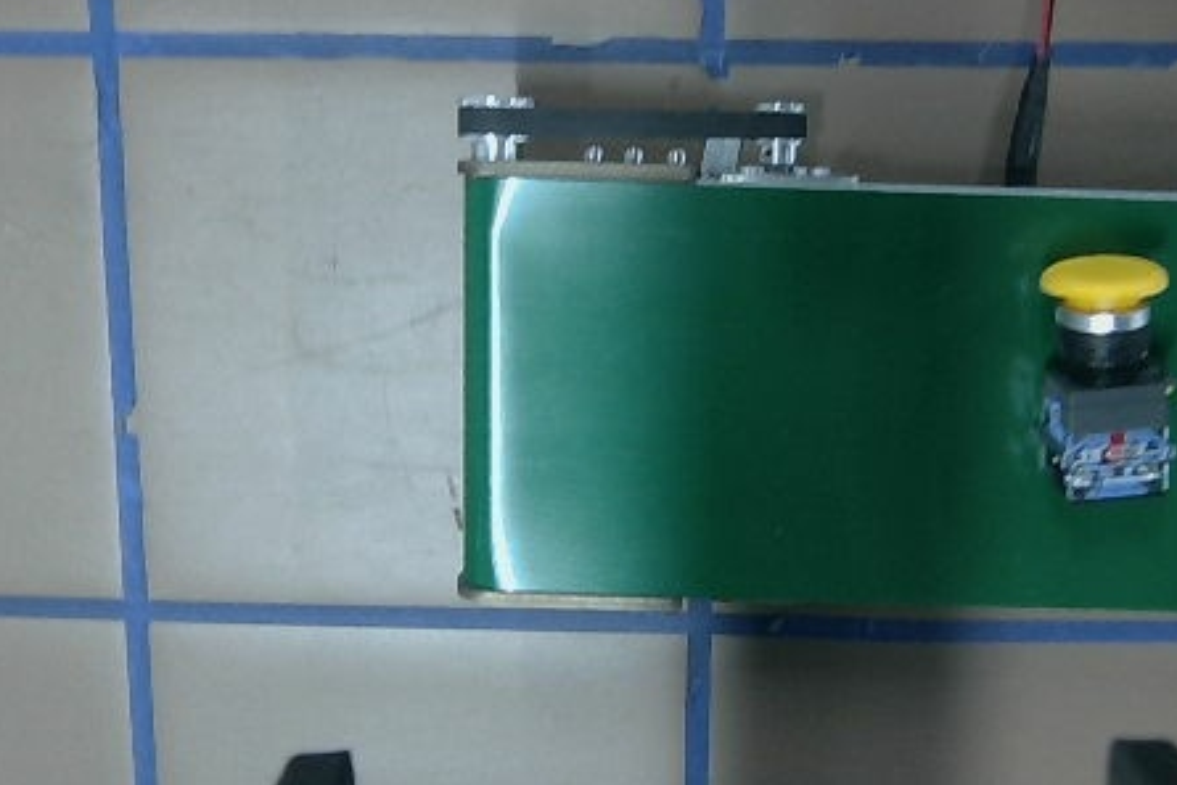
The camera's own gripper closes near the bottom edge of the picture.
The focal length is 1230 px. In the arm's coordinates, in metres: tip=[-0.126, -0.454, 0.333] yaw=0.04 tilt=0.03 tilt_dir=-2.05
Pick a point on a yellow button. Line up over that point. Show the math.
Yellow button: pixel (1104, 281)
Going straight down, the gripper lands at: (680, 389)
Offset right in the picture: about 0.142 m
Offset up in the picture: about 0.035 m
Picture right, in the arm's axes = (cos(yaw), sin(yaw)) = (cos(0.04), sin(0.04)) = (0.999, 0.040)
Picture up, in the arm's axes = (-sin(yaw), cos(yaw)) = (-0.040, 0.999)
Move = offset right * picture right + offset up * picture up = 0.142 * (0.999, 0.040) + 0.035 * (-0.040, 0.999) = (0.140, 0.041) m
New position = tip + move = (-0.126, -0.454) + (0.140, 0.041) = (0.014, -0.413) m
Length of the move = sqrt(0.140^2 + 0.041^2) = 0.146 m
Lined up before the move (within 0.02 m)? 0.146 >= 0.02, so no
